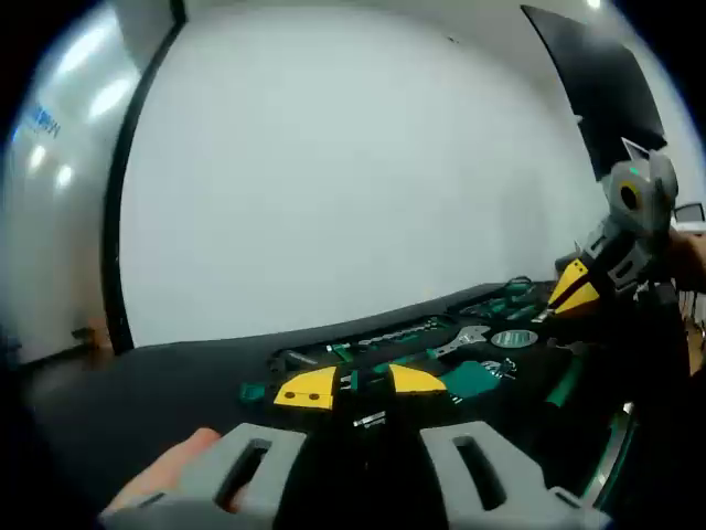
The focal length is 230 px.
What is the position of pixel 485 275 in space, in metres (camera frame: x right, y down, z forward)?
(0.483, 0.040, 0.788)

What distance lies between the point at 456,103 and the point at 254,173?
91.4cm

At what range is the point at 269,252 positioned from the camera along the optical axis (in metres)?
0.565

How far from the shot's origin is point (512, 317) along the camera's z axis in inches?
10.76

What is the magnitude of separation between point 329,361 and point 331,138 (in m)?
0.619

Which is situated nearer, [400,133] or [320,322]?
[320,322]

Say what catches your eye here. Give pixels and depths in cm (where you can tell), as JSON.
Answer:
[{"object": "white wall", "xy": [353, 166], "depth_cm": 64.4}, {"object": "tape measure", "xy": [513, 338], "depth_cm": 19.8}, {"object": "dark table", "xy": [143, 385]}]

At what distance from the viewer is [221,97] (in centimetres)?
51.7

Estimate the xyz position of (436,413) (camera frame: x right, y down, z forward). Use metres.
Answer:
(0.028, 0.053, 0.068)

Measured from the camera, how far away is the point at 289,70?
58.9cm

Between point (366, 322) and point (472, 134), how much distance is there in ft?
2.977

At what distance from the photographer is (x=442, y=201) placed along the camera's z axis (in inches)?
29.02

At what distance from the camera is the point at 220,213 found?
20.64 inches

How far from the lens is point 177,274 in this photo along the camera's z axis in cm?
47.7

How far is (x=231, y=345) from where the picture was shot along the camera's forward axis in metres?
0.431

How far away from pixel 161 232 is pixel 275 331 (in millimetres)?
421

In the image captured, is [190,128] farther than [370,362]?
Yes

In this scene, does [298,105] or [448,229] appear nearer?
[298,105]
